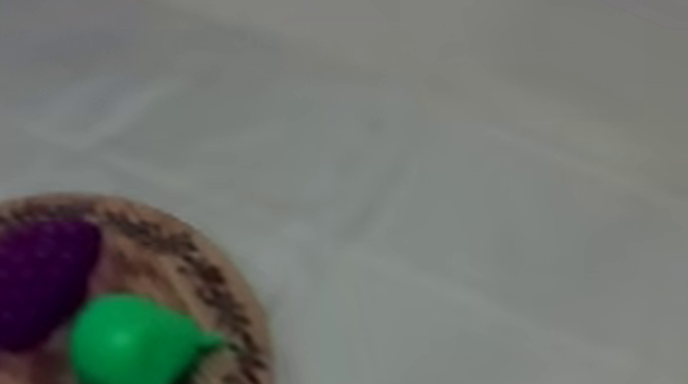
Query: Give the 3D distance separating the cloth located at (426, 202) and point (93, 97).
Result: Approx. 30.5 centimeters.
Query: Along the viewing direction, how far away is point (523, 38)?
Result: Approx. 62.0 centimeters.
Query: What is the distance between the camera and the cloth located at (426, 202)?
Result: Approx. 60.7 centimeters.
